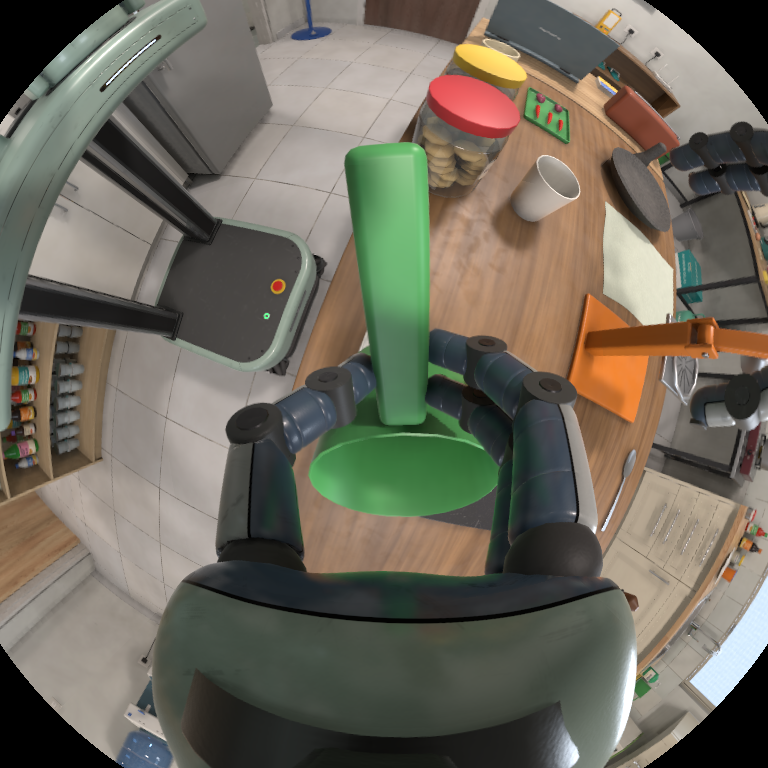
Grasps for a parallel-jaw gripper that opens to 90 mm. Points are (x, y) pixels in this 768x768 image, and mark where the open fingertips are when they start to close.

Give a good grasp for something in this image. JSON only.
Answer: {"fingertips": [[520, 169], [556, 215]]}

